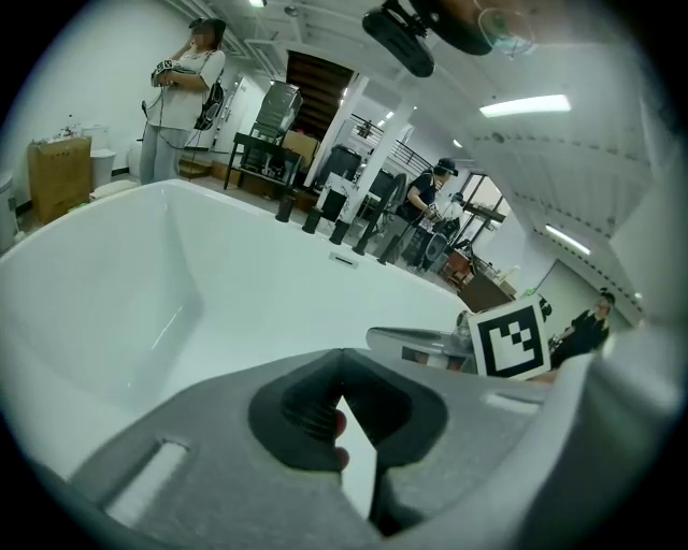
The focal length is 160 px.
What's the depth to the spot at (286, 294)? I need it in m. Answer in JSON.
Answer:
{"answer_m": 0.592}
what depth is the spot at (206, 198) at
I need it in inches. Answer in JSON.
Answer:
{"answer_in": 16.4}
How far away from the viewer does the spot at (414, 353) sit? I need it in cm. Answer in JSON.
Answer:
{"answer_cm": 14.8}
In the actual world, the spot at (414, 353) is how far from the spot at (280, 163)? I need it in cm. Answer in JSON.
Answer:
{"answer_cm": 336.2}
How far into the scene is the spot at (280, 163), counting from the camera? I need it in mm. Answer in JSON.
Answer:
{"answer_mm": 2504}
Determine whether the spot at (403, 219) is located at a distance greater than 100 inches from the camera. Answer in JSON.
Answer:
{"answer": false}
